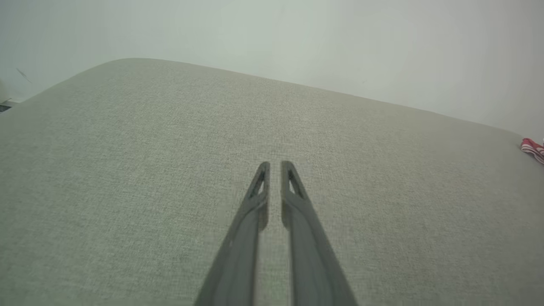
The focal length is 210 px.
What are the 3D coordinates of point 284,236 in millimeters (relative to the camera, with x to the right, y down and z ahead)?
(10, 63, 171)

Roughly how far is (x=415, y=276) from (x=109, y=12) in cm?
80.4

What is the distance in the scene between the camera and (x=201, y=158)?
212 mm

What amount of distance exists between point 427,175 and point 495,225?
0.084 meters

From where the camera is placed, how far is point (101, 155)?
0.197m

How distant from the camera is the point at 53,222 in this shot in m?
0.149

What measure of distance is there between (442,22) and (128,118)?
0.732 m

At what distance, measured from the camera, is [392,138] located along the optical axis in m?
0.307

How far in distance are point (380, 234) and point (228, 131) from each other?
0.637 feet

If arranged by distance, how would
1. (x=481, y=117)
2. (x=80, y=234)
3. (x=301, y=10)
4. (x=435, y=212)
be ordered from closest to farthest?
(x=80, y=234)
(x=435, y=212)
(x=301, y=10)
(x=481, y=117)

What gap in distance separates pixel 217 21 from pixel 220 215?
0.543 metres

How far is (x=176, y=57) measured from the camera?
0.574 metres

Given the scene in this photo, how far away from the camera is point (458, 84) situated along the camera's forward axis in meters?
0.602

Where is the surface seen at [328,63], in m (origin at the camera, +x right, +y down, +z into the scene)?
(0.157, -0.276, 0.580)

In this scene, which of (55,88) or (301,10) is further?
(301,10)

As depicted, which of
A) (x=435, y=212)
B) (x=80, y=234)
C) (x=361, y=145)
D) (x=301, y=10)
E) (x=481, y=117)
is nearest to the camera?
(x=80, y=234)

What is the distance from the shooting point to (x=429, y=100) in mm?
635

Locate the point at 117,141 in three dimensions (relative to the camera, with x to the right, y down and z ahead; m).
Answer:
(-0.164, -0.020, 0.213)

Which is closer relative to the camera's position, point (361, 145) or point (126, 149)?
point (126, 149)

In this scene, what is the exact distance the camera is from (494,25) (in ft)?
1.657

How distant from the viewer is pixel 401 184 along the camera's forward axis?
0.769ft

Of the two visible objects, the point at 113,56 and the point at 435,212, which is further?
the point at 113,56

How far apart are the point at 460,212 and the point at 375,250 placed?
129 millimetres
